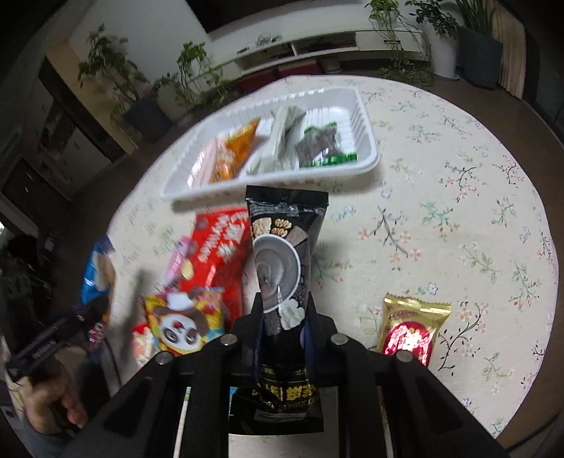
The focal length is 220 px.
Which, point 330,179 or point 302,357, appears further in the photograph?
point 330,179

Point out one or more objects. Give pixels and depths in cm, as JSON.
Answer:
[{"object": "black sachet", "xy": [284, 254], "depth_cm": 9.5}]

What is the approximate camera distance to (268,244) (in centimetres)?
9.6

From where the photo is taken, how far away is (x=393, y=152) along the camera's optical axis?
203mm

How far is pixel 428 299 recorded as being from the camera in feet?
0.426

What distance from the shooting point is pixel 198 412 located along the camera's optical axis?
0.041 m

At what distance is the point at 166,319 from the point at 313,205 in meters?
0.131

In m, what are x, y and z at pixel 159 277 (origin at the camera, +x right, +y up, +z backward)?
(-0.148, -0.039, -0.229)

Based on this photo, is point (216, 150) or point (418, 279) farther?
point (216, 150)

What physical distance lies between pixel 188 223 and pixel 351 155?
0.678ft

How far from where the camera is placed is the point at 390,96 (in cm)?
25.9

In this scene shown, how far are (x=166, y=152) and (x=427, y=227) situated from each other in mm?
514

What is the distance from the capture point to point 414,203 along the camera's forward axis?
168 millimetres

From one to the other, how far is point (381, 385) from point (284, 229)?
0.076 meters

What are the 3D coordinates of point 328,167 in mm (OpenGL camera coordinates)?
(41, 68, -181)

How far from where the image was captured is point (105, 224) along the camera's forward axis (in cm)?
153.9

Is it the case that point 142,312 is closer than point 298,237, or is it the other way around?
point 298,237

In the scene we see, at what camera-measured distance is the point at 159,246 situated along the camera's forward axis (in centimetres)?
25.7
